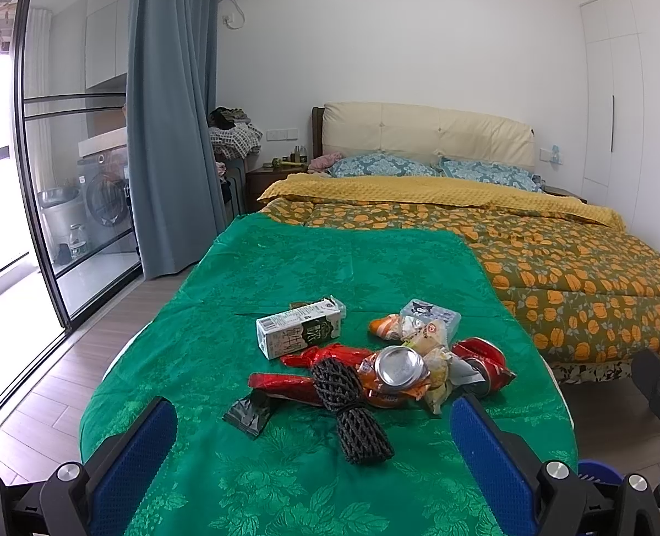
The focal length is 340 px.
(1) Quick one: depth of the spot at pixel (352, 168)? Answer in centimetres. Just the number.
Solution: 213
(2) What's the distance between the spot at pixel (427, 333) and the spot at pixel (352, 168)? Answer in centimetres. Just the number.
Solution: 188
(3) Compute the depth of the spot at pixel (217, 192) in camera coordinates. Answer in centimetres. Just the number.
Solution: 211
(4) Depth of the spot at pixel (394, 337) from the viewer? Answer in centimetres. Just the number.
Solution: 48
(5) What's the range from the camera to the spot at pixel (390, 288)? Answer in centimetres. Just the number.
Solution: 66
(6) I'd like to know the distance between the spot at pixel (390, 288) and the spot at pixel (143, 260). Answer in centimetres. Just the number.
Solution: 163
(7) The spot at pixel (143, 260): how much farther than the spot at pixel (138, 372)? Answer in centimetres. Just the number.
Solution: 135
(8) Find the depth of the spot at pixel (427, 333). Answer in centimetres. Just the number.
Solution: 39
